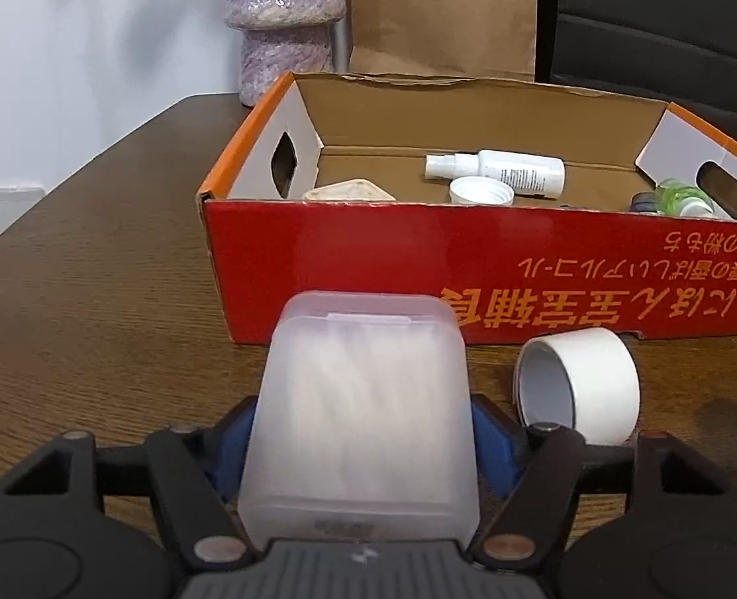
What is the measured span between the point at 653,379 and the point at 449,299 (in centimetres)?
10.4

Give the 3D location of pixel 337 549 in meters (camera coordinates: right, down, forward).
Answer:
(-0.004, 0.034, 0.061)

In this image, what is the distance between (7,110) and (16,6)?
0.632ft

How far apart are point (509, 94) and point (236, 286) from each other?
0.927 ft

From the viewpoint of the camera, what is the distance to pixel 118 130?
65.6 centimetres

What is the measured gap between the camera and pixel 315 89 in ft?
1.169

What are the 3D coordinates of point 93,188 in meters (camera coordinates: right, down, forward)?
(-0.226, -0.089, 0.353)

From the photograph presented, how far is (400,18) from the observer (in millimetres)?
474

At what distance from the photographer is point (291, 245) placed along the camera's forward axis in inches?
7.02

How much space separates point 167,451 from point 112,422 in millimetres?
109

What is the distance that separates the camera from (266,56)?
46.9cm

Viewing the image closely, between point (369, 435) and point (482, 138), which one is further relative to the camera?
point (482, 138)

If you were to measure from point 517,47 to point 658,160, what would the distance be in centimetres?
20.3

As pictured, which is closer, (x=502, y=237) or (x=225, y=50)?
(x=502, y=237)

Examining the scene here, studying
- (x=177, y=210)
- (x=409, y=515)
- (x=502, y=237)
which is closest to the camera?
(x=409, y=515)

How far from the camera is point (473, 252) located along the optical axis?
0.180m

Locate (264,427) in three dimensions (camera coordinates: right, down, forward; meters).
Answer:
(-0.027, 0.033, 0.123)

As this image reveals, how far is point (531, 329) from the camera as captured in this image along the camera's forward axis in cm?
20.7

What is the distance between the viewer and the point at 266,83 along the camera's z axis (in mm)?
485

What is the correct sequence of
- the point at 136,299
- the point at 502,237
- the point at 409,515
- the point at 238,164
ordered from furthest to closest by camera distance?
the point at 136,299, the point at 238,164, the point at 502,237, the point at 409,515

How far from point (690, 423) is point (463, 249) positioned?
12.5cm

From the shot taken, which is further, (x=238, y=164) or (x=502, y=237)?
(x=238, y=164)

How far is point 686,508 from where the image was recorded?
6.1 cm
